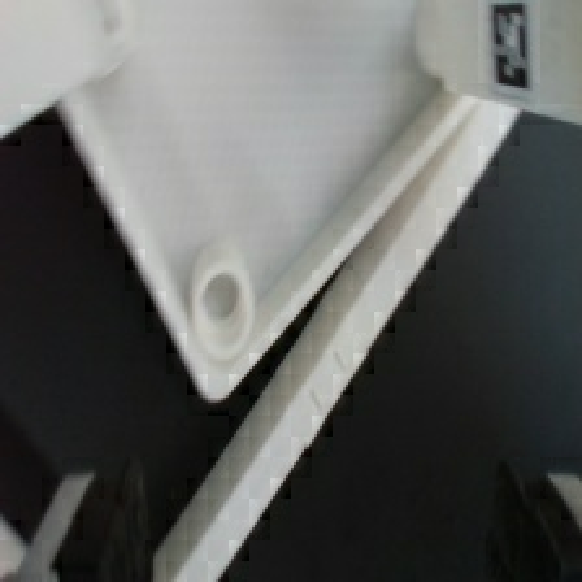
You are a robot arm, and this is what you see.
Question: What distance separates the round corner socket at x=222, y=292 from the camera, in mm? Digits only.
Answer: 236

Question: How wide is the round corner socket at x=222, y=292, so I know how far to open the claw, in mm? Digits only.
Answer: 34

